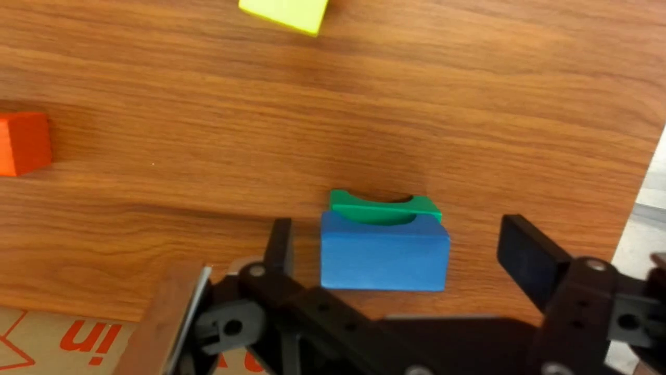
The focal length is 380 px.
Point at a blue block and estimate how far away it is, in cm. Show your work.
Location: (384, 260)
Endpoints: (321, 249), (448, 253)
Span in pixels = √((448 - 321)² + (253 - 249)²) = 127 px
Physical span ≈ 6.5 cm
Distance from the camera = focal length · physical span / span in pixels = 380 · 6.5 / 127 = 19.4 cm
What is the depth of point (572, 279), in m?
0.103
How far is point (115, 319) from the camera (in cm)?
27.3
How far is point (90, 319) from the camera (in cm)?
27.3
